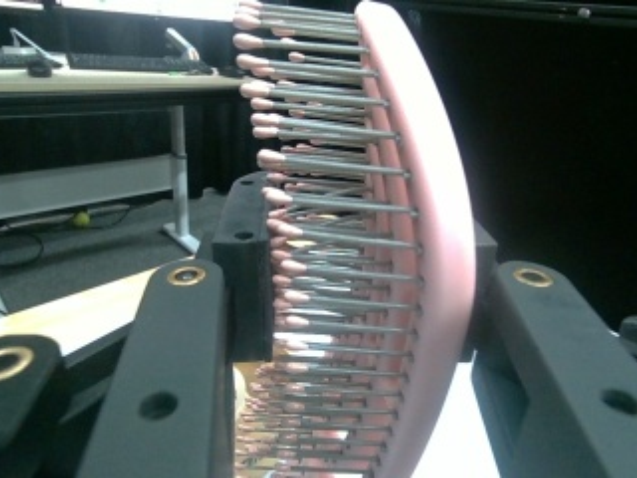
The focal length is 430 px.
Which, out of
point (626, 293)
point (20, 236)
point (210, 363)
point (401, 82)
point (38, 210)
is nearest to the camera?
point (210, 363)

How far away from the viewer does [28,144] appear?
1.548 m

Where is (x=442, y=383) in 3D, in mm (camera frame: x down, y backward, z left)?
(28, -83, -24)

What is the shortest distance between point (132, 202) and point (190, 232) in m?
0.371

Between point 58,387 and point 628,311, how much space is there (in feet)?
4.077

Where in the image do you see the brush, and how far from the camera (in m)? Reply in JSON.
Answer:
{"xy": [409, 247], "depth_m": 0.083}

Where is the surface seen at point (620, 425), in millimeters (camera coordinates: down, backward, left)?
(22, -51, -36)

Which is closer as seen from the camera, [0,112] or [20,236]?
[0,112]

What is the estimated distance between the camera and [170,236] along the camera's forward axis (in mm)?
1957

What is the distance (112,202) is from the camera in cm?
207.3

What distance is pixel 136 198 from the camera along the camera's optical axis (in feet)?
6.961

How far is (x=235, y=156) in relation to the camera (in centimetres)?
235.7

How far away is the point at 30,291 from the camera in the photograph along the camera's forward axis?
1.501m

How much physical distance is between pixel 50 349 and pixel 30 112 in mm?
1082

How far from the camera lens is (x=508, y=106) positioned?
3.709 feet

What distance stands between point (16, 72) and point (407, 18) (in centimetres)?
109.3

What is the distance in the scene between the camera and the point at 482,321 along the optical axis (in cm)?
8.6

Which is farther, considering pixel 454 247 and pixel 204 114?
pixel 204 114
